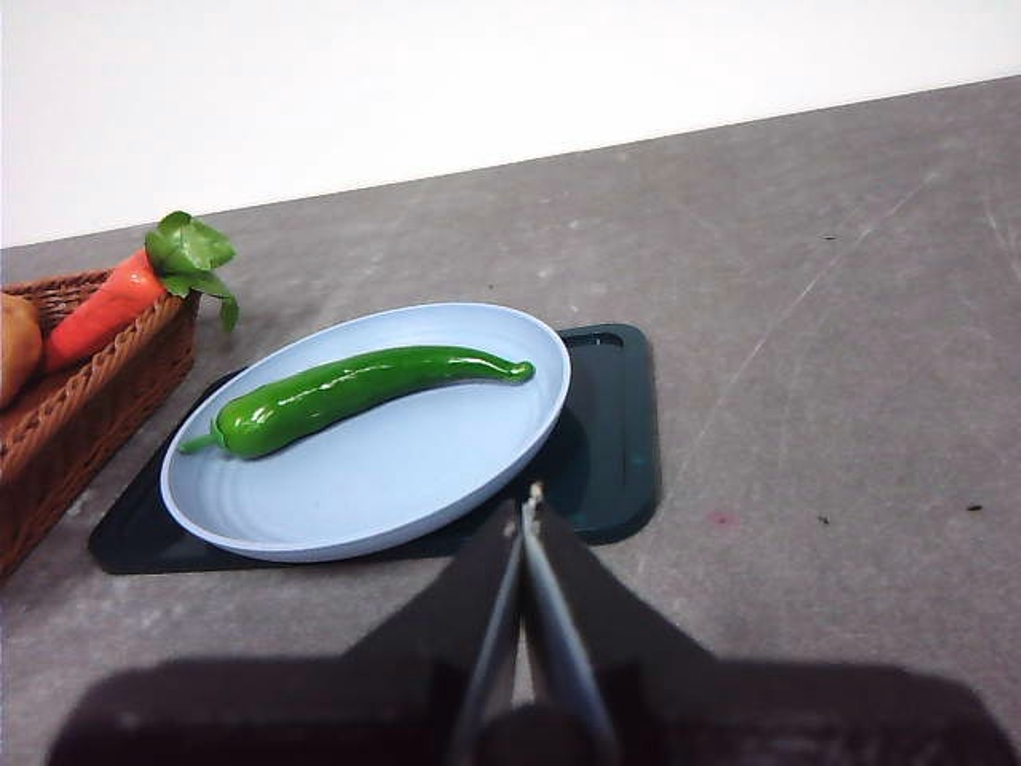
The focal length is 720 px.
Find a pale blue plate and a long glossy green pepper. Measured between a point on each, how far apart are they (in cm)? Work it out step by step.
Pale blue plate: pixel (399, 463), depth ≈ 34.3 cm
Long glossy green pepper: pixel (359, 388), depth ≈ 37.4 cm
Offset across the image ≈ 4.4 cm
Depth offset = 37.4 - 34.3 = 3.1 cm
Straight-line distance = √(offset across the image² + depth offset²) = √(4.4² + 3.1²) = 5.4 cm
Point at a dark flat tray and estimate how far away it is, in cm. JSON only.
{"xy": [614, 430], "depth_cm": 33.6}
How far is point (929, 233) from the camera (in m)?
0.430
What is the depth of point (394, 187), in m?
0.740
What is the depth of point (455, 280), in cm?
52.3
